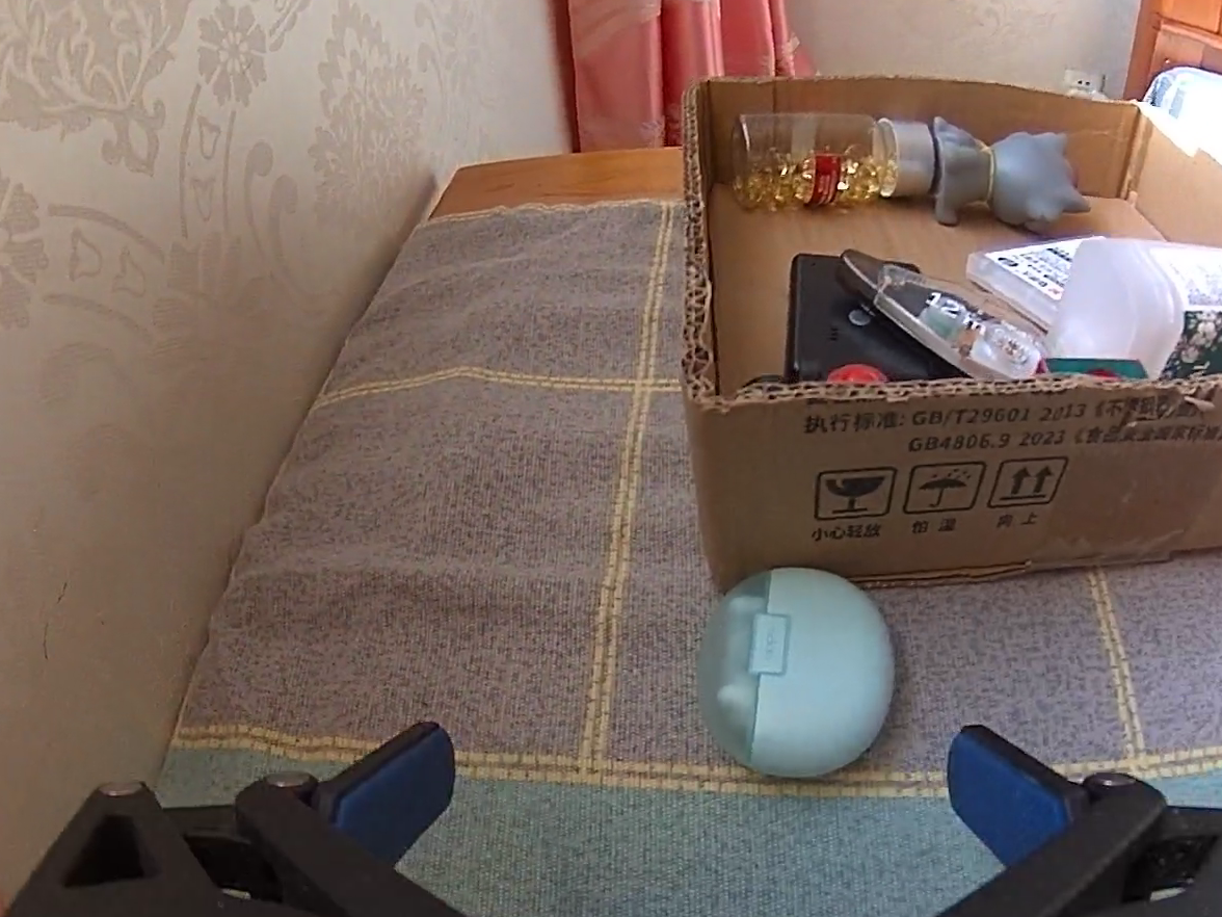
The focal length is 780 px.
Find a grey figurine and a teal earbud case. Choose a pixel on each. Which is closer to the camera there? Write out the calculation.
Grey figurine: at (1014, 173), depth ~ 30.5 cm
Teal earbud case: at (796, 672), depth ~ 18.9 cm
Depths: 18.9 < 30.5
Closer to the camera: teal earbud case
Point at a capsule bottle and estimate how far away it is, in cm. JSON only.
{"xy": [817, 162], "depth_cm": 31.3}
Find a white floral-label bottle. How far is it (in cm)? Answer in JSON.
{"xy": [1191, 308], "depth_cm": 19.3}
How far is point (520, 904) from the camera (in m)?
0.18
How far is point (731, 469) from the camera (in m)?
0.18
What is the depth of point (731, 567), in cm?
21.6
